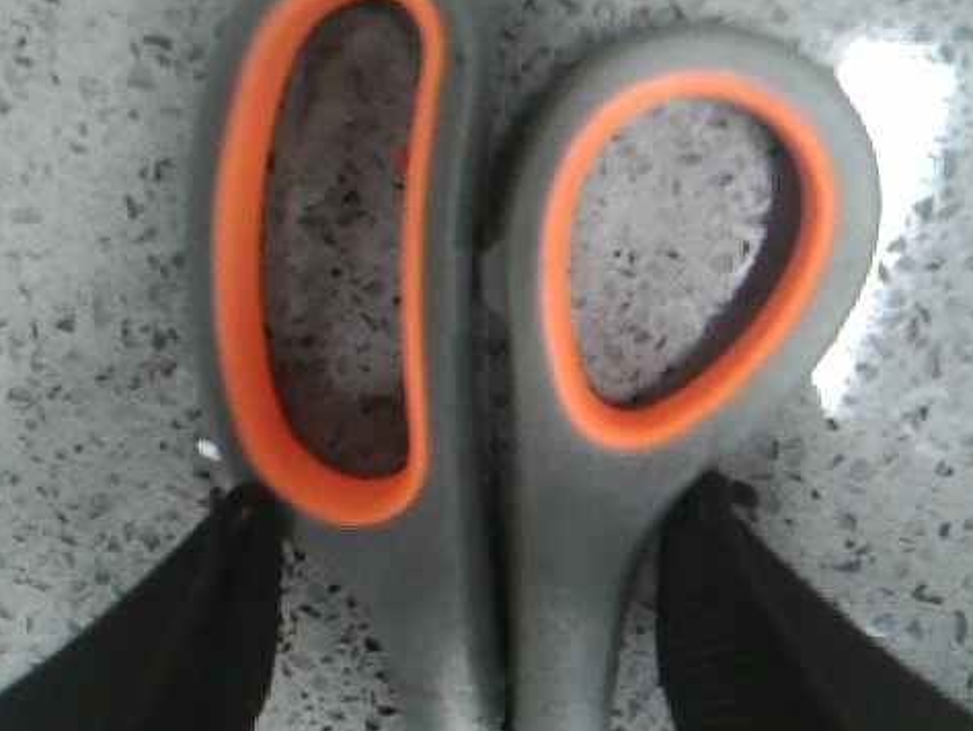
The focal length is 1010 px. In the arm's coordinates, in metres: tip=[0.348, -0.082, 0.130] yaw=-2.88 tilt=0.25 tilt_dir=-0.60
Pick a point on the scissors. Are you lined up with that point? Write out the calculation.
Scissors: pixel (506, 727)
Spot straight below the gripper: (470, 569)
Gap right in the image: about 0.005 m
Gap up in the image: about -0.020 m
Image right, in the arm's axes = (cos(yaw), sin(yaw)) = (cos(-2.88), sin(-2.88)) = (-0.966, -0.259)
Image up, in the arm's axes = (-sin(yaw), cos(yaw)) = (0.259, -0.966)
Move = gap right * image right + gap up * image up = 0.005 * (-0.966, -0.259) + (-0.020) * (0.259, -0.966) = (-0.010, 0.018) m
New position = tip + move = (0.348, -0.082) + (-0.010, 0.018) = (0.338, -0.064) m
Distance to move = sqrt((-0.010)^2 + 0.018^2) = 0.021 m
Lined up (within 0.02 m)? 0.021 >= 0.02, so no
